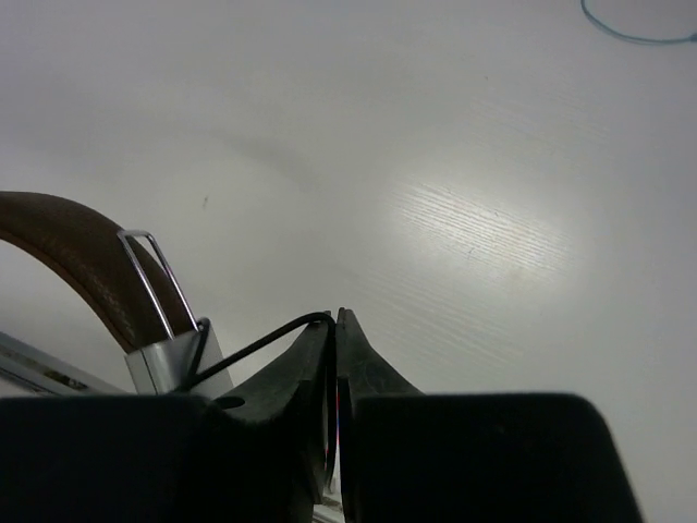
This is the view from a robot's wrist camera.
Q1. Can you see whether the spot at (48, 235) or the spot at (481, 46) is farther from the camera?
A1. Measured from the camera, the farther of the spot at (48, 235) and the spot at (481, 46) is the spot at (481, 46).

Q2. Looking at this photo, what's the depth of the spot at (509, 406) (metres)?
A2. The camera is separated from the spot at (509, 406) by 0.033 meters.

Q3. I'm trying to figure out if the spot at (74, 230) or the spot at (432, 75) is closer to the camera. Which?
A3. Of the spot at (74, 230) and the spot at (432, 75), the one in front from the camera's view is the spot at (74, 230).

Q4. Need to know if the spot at (56, 254) is further from the camera than the spot at (210, 119). (yes/no)
A4. no

Q5. Between the spot at (509, 406) and the spot at (210, 119), how far is it (metres)?
A5. The direct distance between the spot at (210, 119) and the spot at (509, 406) works out to 0.432 meters.

Q6. How much distance lies between the spot at (432, 75) and the spot at (56, 254), point to point (metres)?
A6. The distance from the spot at (432, 75) to the spot at (56, 254) is 0.373 meters.

